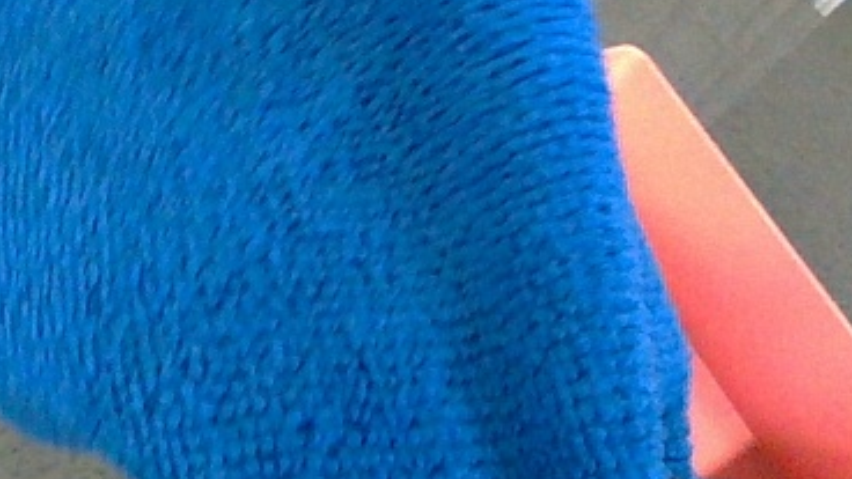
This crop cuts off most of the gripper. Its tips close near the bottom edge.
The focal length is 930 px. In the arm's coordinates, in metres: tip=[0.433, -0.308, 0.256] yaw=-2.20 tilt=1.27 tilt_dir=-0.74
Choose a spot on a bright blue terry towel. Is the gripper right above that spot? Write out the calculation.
Bright blue terry towel: pixel (262, 223)
Where the gripper would land: (427, 471)
Gap right in the image ~ -0.026 m
Gap up in the image ~ 0.011 m
Image right, in the arm's axes = (cos(yaw), sin(yaw)) = (cos(-2.20), sin(-2.20)) = (-0.589, -0.808)
Image up, in the arm's axes = (-sin(yaw), cos(yaw)) = (0.808, -0.589)
Move = gap right * image right + gap up * image up = -0.026 * (-0.589, -0.808) + 0.011 * (0.808, -0.589) = (0.024, 0.015) m
Target = tip + move = (0.433, -0.308) + (0.024, 0.015) = (0.457, -0.293) m
Length of the move = sqrt(0.024**2 + 0.015**2) = 0.028 m
Lined up (within 0.02 m)? 0.028 >= 0.02, so no
